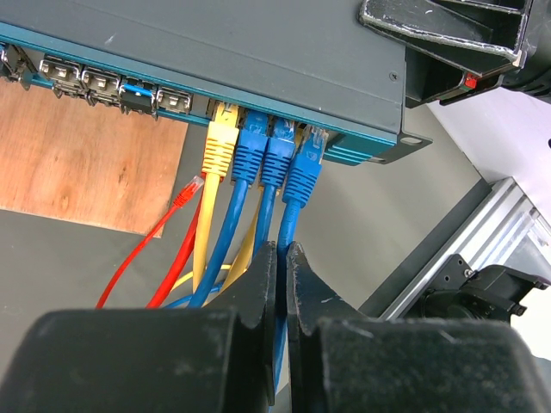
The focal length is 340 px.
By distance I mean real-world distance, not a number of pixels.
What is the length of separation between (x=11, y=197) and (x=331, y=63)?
14.70 inches

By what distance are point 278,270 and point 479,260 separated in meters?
0.562

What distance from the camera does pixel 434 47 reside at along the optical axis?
0.572 ft

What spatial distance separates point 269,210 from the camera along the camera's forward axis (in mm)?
157

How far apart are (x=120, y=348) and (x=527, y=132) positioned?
27.35 inches

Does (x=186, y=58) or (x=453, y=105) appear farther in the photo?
(x=453, y=105)

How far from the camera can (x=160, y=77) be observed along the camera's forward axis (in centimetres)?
13.5

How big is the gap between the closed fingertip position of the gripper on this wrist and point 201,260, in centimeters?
3.8

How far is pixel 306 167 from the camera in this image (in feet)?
0.507

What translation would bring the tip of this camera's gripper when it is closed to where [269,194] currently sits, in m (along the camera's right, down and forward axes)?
(-0.006, -0.025, 0.009)

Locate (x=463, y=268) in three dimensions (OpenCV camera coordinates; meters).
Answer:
(0.294, 0.099, 0.533)

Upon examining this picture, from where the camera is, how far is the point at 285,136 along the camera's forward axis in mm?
161

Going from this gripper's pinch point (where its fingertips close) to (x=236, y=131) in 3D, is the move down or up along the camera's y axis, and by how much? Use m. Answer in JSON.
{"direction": "up", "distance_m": 0.054}

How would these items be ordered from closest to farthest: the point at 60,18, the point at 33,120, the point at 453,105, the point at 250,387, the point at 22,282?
the point at 250,387 < the point at 60,18 < the point at 22,282 < the point at 33,120 < the point at 453,105

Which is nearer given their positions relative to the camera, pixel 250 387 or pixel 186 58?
pixel 250 387

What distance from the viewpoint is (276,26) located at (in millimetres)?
154

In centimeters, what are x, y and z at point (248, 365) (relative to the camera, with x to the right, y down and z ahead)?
(-0.5, 2.4, 5.1)

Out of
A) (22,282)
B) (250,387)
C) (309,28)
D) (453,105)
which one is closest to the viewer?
(250,387)

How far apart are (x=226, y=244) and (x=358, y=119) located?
0.086 m

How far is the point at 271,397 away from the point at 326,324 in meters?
0.057

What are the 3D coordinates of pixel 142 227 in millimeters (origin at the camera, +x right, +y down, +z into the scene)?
(-161, 24, 392)

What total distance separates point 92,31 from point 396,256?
47.4 centimetres

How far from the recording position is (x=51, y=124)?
0.385 m

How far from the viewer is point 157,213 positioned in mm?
402

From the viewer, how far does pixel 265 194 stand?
0.521ft

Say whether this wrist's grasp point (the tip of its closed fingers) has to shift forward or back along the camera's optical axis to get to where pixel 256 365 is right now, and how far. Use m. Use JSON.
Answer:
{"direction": "back", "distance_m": 0.094}

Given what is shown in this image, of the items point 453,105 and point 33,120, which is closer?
point 33,120
